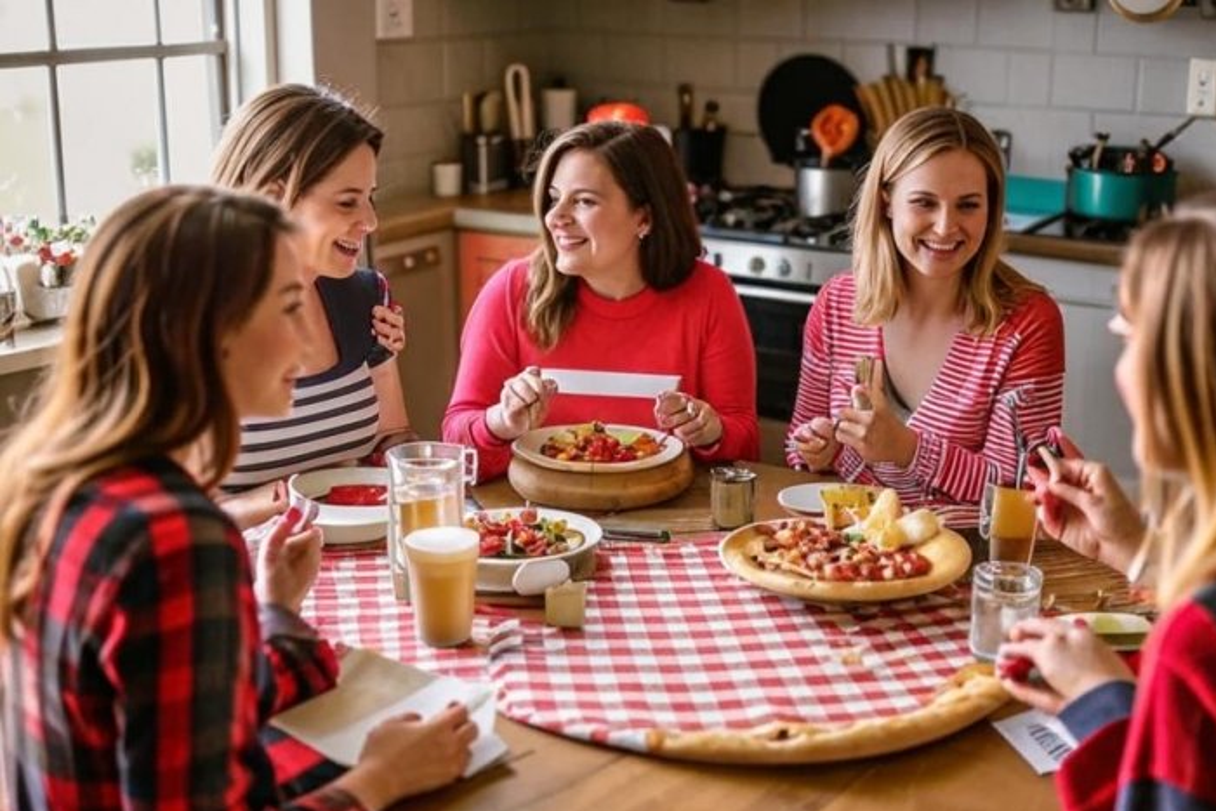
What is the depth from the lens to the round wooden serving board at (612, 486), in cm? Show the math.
Edge pixels: (508, 483), (693, 480)
Actual span across the view ~ 27.3 cm
Span in pixels = sqrt((693 - 508)**2 + (483 - 480)**2) = 185 px
Focal length ~ 1560 px
Depth = focal length * actual span / span in pixels = 1560 * 27.3 / 185 = 230.2 cm
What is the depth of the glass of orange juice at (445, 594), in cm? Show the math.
Edge pixels: (443, 526), (442, 648)
Actual span across the view ~ 14.2 cm
Span in pixels = sqrt((443 - 442)**2 + (648 - 526)**2) = 122 px
Depth = focal length * actual span / span in pixels = 1560 * 14.2 / 122 = 181.6 cm
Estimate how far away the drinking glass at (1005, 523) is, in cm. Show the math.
Edge pixels: (1008, 486), (1008, 562)
Actual span across the view ~ 9.9 cm
Span in pixels = 562 - 486 = 76 px
Depth = focal length * actual span / span in pixels = 1560 * 9.9 / 76 = 203.2 cm
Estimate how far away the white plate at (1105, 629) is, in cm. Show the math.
Edge pixels: (1058, 618), (1152, 626)
Actual span across the view ~ 11.2 cm
Span in pixels = sqrt((1152 - 1058)**2 + (626 - 618)**2) = 94 px
Depth = focal length * actual span / span in pixels = 1560 * 11.2 / 94 = 185.9 cm
